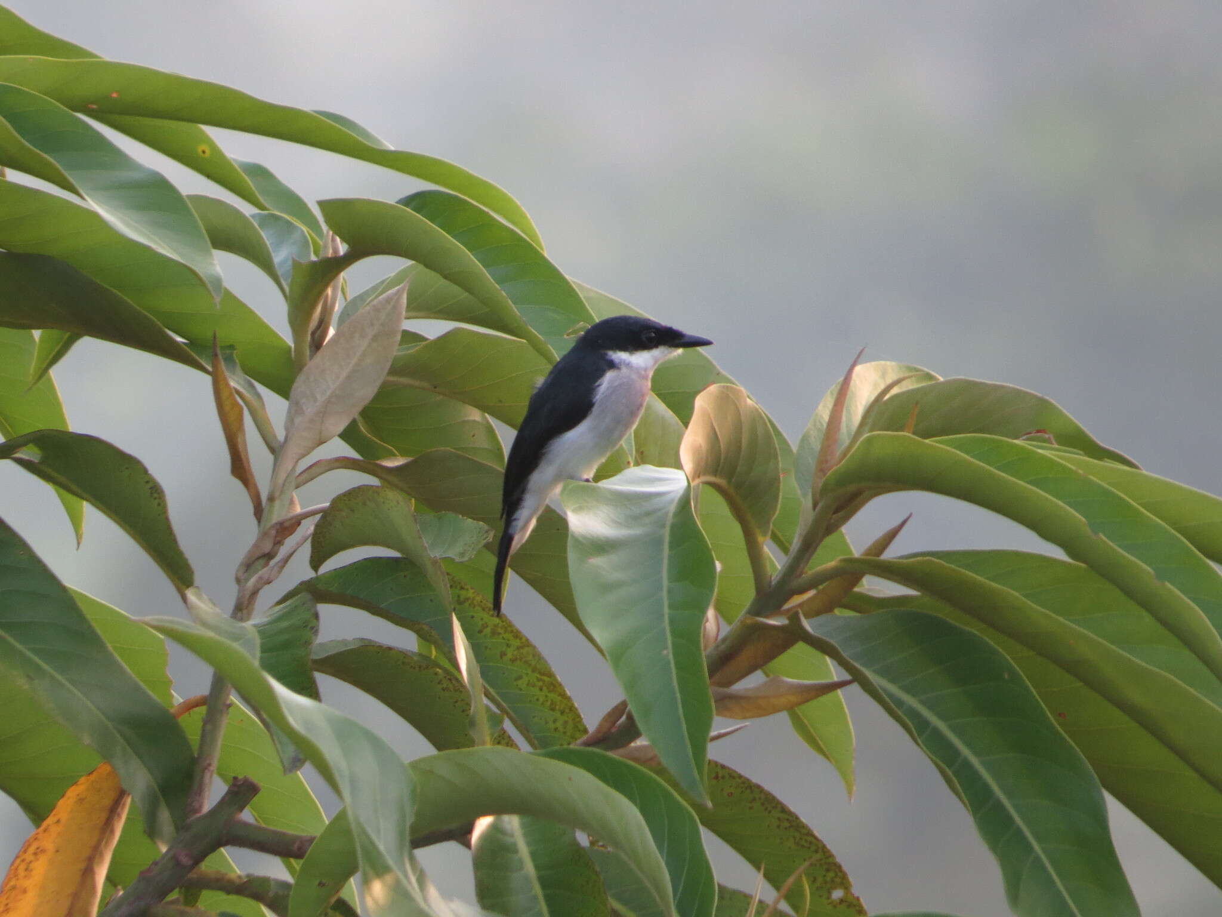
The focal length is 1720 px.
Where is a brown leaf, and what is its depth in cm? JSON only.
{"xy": [235, 430], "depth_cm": 48.4}
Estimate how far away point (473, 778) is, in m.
0.40
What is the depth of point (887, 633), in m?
0.45
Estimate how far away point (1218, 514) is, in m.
0.46
